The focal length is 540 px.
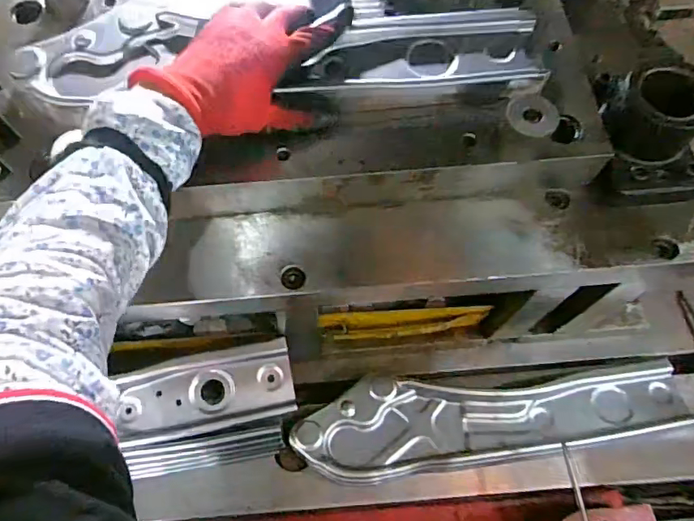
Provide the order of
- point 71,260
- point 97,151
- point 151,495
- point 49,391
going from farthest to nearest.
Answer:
point 151,495
point 97,151
point 71,260
point 49,391

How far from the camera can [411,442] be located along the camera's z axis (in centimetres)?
58.2

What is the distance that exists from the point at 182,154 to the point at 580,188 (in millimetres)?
353

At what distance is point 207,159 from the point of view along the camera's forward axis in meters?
0.469

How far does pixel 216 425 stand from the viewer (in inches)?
20.96

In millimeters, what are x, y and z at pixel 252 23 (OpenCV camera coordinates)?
(-76, -187, 427)

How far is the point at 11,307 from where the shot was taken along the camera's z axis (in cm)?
24.9

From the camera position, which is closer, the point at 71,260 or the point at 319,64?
the point at 71,260

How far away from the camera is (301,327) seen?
0.660 metres

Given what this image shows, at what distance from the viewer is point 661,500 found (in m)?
0.950

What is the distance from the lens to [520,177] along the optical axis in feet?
1.559

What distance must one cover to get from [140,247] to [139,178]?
0.043 metres

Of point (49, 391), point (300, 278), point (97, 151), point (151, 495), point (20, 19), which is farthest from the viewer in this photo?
point (151, 495)

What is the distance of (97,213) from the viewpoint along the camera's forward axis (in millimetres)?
298

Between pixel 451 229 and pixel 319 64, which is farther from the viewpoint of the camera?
pixel 451 229

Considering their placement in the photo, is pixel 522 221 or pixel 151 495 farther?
pixel 151 495

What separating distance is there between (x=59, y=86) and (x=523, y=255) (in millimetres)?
435

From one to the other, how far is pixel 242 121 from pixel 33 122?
7.84 inches

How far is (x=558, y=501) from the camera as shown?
23.57 inches

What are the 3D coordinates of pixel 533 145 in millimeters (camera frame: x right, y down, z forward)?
(153, -95, 465)

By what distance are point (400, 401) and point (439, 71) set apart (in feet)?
1.154

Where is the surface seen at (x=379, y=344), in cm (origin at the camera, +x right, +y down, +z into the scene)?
(3.6, 10.0, 63.7)

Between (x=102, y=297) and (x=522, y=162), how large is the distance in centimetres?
35.1
